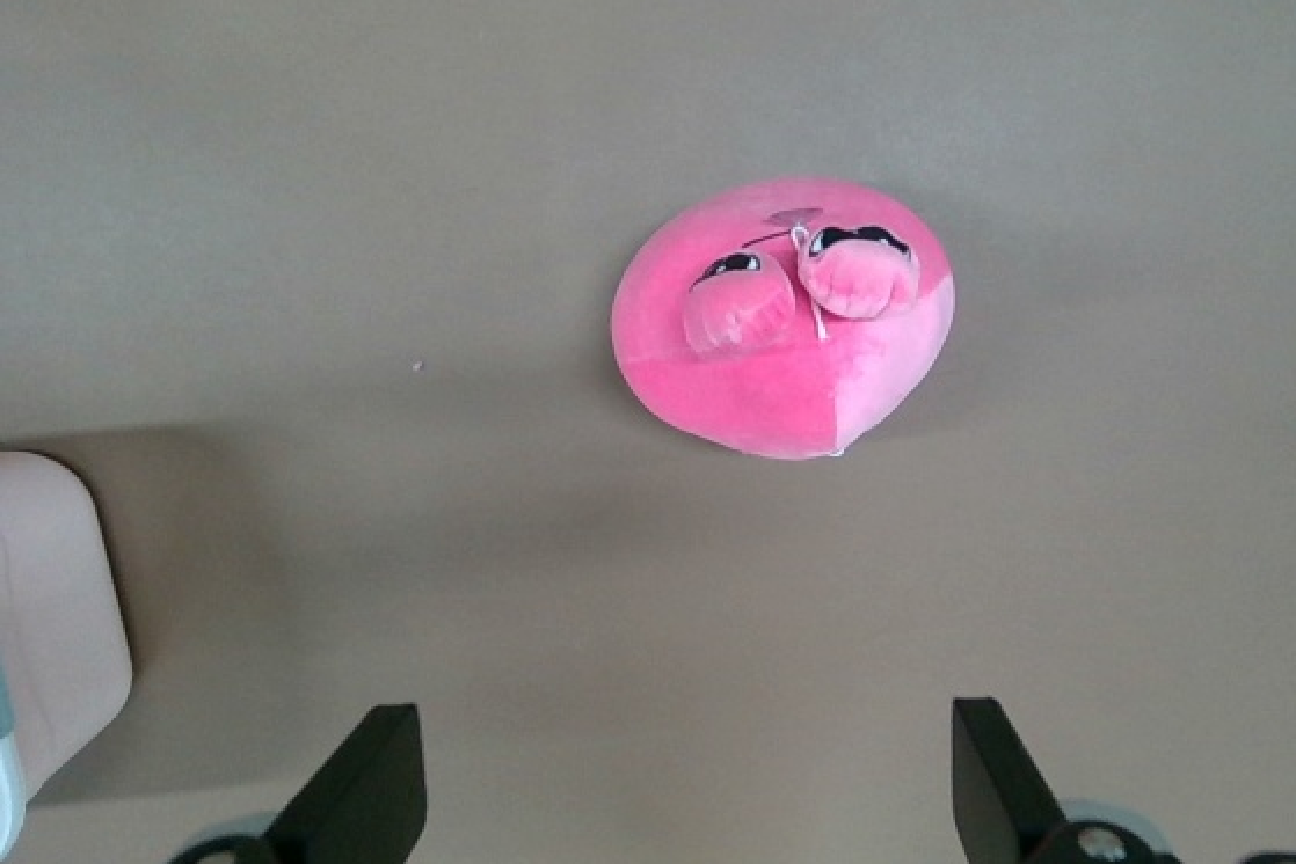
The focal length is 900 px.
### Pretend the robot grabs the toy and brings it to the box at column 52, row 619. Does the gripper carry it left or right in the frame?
Left.

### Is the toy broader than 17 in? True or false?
False.

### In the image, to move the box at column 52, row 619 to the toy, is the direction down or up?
Up.

